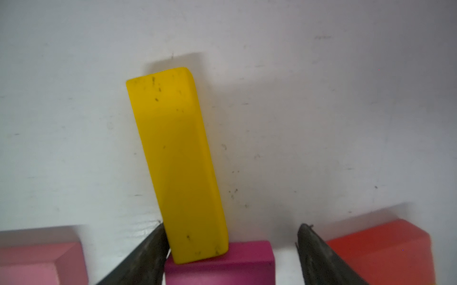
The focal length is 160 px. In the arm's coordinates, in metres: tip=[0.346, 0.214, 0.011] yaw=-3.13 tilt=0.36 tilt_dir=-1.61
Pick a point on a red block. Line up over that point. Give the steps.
Red block: pixel (378, 251)
Where the gripper would land: (236, 228)
Offset right in the picture ≈ 0.077 m
Offset up in the picture ≈ -0.004 m
Picture right, in the arm's axes = (cos(yaw), sin(yaw)) = (cos(-3.13), sin(-3.13)) = (-1.000, -0.012)
Picture up, in the arm's axes = (-sin(yaw), cos(yaw)) = (0.012, -1.000)
Move = offset right × picture right + offset up × picture up = 0.077 × (-1.000, -0.012) + (-0.004) × (0.012, -1.000) = (-0.077, 0.003) m
Target = tip + move = (0.346, 0.214) + (-0.077, 0.003) = (0.269, 0.217) m
Length of the move = √((-0.077)² + 0.003²) = 0.077 m
Lined up already (within 0.02 m)? 0.077 ≥ 0.02, so no
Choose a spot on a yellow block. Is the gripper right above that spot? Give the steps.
Yellow block: pixel (176, 160)
Where the gripper would land: (236, 228)
Offset right in the picture ≈ -0.032 m
Offset up in the picture ≈ 0.042 m
Picture right, in the arm's axes = (cos(yaw), sin(yaw)) = (cos(-3.13), sin(-3.13)) = (-1.000, -0.012)
Picture up, in the arm's axes = (-sin(yaw), cos(yaw)) = (0.012, -1.000)
Move = offset right × picture right + offset up × picture up = -0.032 × (-1.000, -0.012) + 0.042 × (0.012, -1.000) = (0.033, -0.042) m
Target = tip + move = (0.346, 0.214) + (0.033, -0.042) = (0.379, 0.172) m
Length of the move = √(0.033² + (-0.042)²) = 0.053 m
Lined up (within 0.02 m)? 0.053 ≥ 0.02, so no
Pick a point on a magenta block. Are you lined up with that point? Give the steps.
Magenta block: pixel (220, 262)
Where the gripper would land: (236, 228)
Offset right in the picture ≈ -0.009 m
Offset up in the picture ≈ -0.010 m
Picture right, in the arm's axes = (cos(yaw), sin(yaw)) = (cos(-3.13), sin(-3.13)) = (-1.000, -0.012)
Picture up, in the arm's axes = (-sin(yaw), cos(yaw)) = (0.012, -1.000)
Move = offset right × picture right + offset up × picture up = -0.009 × (-1.000, -0.012) + (-0.010) × (0.012, -1.000) = (0.009, 0.010) m
Target = tip + move = (0.346, 0.214) + (0.009, 0.010) = (0.355, 0.224) m
Length of the move = √(0.009² + 0.010²) = 0.013 m
Lined up (within 0.02 m)? 0.013 < 0.02, so yes
